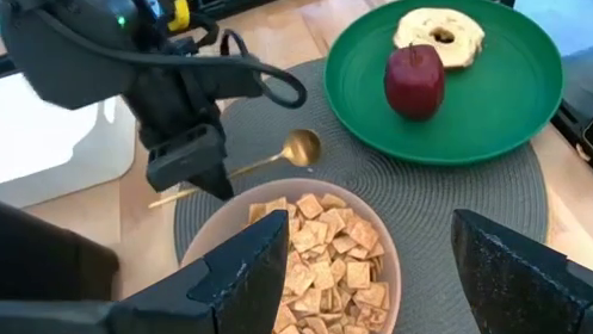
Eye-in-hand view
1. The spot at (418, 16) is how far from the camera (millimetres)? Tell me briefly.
About 464 millimeters.
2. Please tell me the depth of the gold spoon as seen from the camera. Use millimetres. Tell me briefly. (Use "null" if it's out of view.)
It's 417 millimeters away.
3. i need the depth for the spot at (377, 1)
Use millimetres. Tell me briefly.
Maybe 546 millimeters.
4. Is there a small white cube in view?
No.
